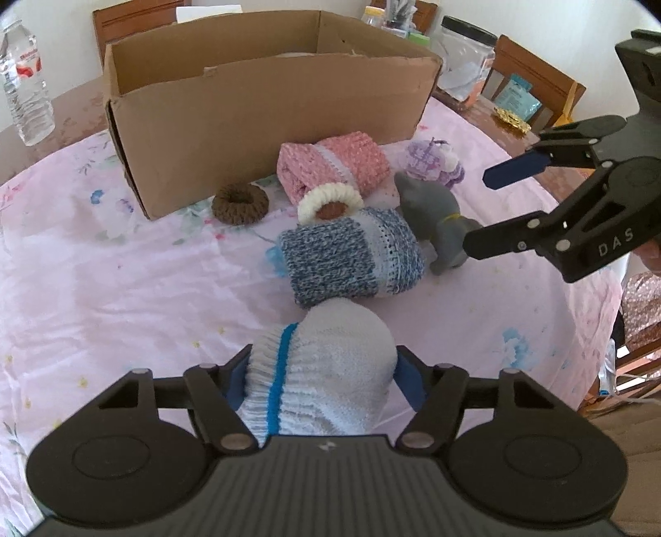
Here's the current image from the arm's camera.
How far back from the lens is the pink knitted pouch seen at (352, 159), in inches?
8.7
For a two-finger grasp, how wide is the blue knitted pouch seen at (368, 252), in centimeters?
4.8
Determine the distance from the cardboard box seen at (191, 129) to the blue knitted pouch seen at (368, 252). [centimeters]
13.5
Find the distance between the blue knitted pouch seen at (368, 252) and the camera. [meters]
0.164
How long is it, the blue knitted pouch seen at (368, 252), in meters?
0.076
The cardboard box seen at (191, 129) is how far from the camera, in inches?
6.5
